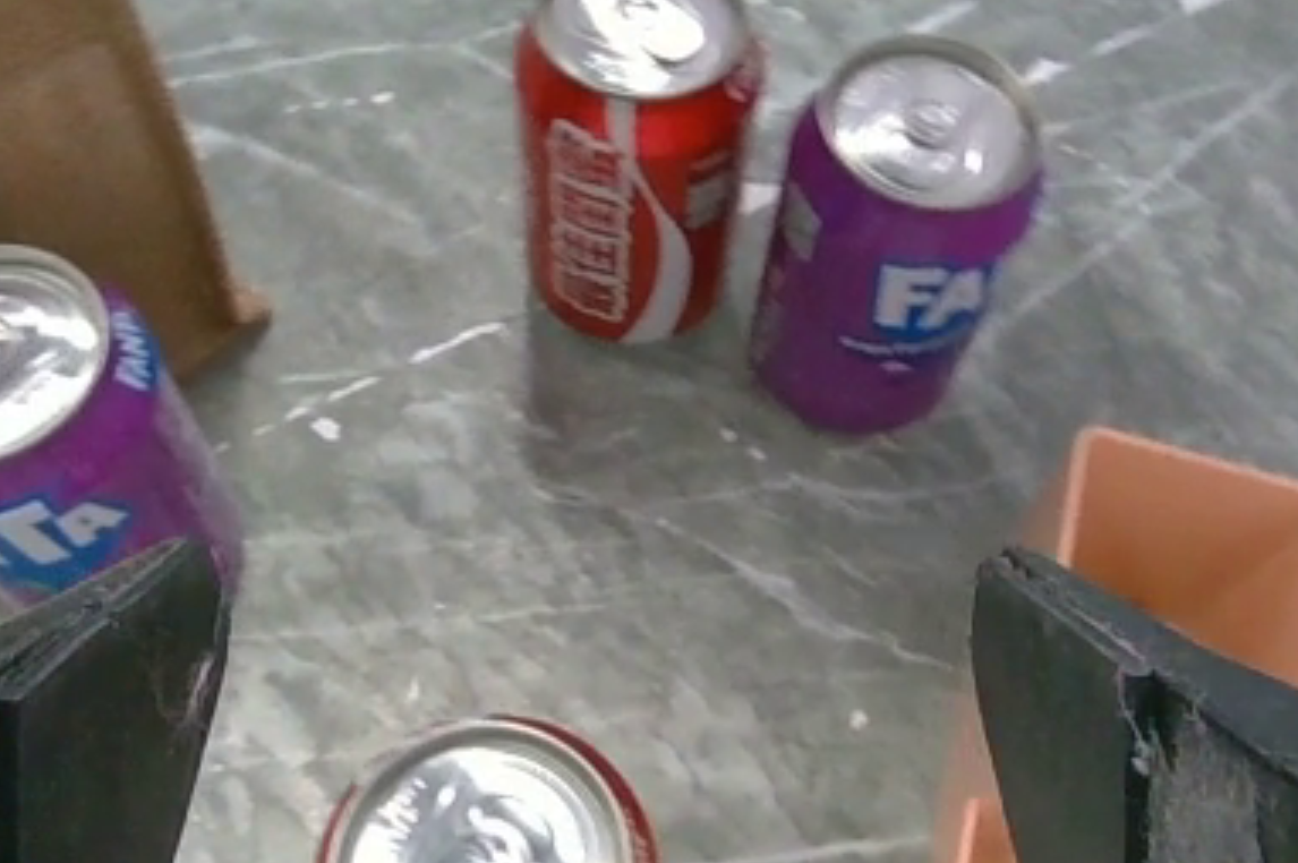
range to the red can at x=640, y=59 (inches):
12.9
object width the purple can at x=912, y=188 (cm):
5.5
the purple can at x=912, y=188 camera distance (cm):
31.5
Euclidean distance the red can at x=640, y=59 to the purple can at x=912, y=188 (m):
0.073
